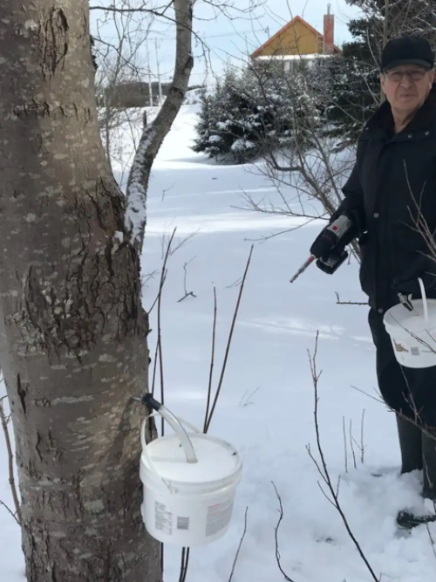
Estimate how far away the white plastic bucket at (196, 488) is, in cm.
128.1
